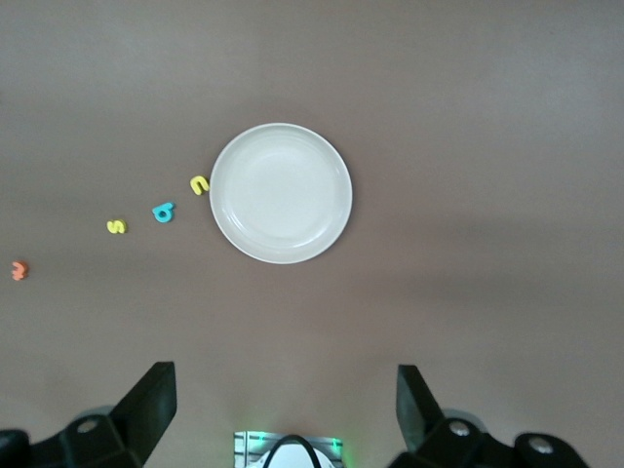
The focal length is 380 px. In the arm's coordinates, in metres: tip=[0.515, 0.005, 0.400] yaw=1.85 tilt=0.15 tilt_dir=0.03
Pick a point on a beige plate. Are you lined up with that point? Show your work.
Beige plate: at (281, 192)
Where the gripper would land: (314, 205)
Gap right in the picture ≈ -0.048 m
Gap up in the picture ≈ 0.019 m
Picture right, in the arm's axes = (cos(yaw), sin(yaw)) = (cos(1.85), sin(1.85)) = (-0.276, 0.961)
Picture up, in the arm's axes = (-sin(yaw), cos(yaw)) = (-0.961, -0.276)
Move = gap right × picture right + gap up × picture up = -0.048 × (-0.276, 0.961) + 0.019 × (-0.961, -0.276) = (-0.005, -0.051) m
New position = tip + move = (0.515, 0.005) + (-0.005, -0.051) = (0.510, -0.046) m
Distance to move = √((-0.005)² + (-0.051)²) = 0.051 m
Lined up (within 0.02 m)? 0.051 ≥ 0.02, so no
